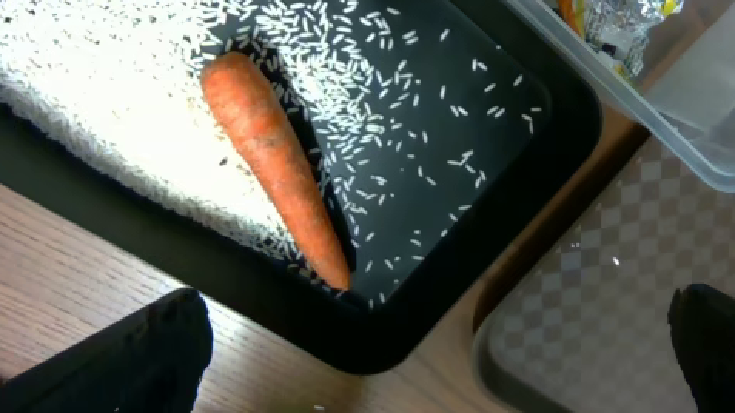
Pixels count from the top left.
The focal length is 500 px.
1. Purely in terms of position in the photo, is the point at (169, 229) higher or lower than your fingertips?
In the photo, the point at (169, 229) appears higher than the fingertips.
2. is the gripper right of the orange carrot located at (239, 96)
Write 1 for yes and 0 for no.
1
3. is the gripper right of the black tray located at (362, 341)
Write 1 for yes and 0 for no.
1
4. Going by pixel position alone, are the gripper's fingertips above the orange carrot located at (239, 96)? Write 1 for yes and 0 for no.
0.
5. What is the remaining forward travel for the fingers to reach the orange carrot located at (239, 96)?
I'd say 133 mm.
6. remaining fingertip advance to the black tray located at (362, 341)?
About 131 mm along the axis.
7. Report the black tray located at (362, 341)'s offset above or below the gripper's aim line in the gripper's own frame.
You'd move 154 mm down.
